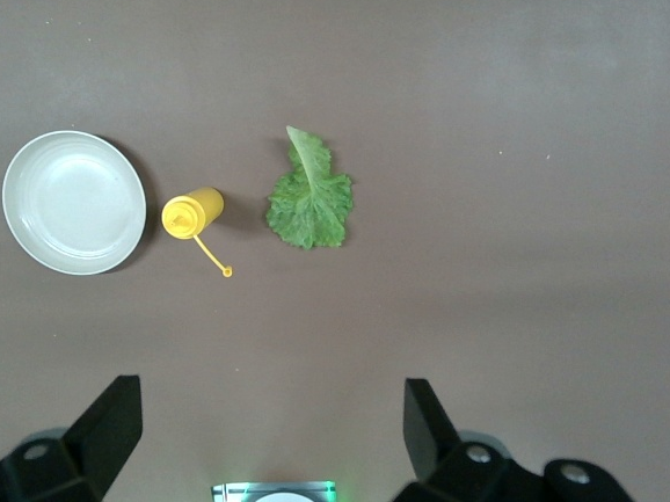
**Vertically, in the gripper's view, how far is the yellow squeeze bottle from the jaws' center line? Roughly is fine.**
up by 4 cm

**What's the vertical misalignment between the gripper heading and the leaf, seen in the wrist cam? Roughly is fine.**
up by 4 cm

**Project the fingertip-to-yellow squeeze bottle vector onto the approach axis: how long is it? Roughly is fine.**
32 cm

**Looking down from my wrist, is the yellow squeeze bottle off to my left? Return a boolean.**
true

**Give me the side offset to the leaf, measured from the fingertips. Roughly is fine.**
right by 2 cm

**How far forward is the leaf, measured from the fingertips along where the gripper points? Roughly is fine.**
45 cm

